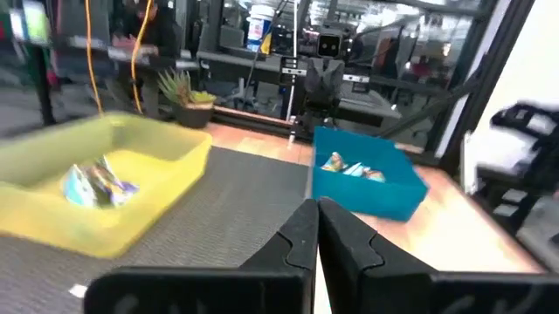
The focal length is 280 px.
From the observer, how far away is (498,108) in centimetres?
70.8

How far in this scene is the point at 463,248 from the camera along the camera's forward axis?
43.3 cm

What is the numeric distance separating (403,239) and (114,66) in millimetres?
2695

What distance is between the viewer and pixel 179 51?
290.9 centimetres

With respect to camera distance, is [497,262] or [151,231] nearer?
[151,231]

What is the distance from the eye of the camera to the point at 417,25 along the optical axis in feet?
11.344

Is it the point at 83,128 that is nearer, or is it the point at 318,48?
the point at 83,128

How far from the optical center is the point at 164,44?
2.704 meters

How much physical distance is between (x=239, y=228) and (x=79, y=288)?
0.175 metres

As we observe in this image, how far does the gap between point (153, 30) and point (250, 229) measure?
2.909 metres

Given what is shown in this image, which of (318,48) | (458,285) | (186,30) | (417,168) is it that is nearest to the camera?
(458,285)

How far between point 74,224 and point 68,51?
7.912ft

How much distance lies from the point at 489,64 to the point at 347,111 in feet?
1.521

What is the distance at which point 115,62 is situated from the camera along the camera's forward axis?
199.1cm

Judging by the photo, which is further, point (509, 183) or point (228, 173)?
point (509, 183)

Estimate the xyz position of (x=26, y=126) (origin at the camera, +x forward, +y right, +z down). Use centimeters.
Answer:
(263.4, -240.6, -31.1)

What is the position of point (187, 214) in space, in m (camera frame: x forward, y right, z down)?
(0.377, -0.127, 0.072)

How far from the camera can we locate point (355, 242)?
2.63 inches

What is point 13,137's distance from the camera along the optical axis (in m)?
2.401

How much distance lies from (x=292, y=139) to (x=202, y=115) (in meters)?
0.239

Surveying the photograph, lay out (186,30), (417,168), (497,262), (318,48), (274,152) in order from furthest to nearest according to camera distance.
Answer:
(186,30) → (417,168) → (274,152) → (318,48) → (497,262)

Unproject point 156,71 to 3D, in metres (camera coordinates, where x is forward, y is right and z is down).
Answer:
(1.932, -0.861, -0.611)

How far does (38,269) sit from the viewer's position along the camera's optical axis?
0.258m
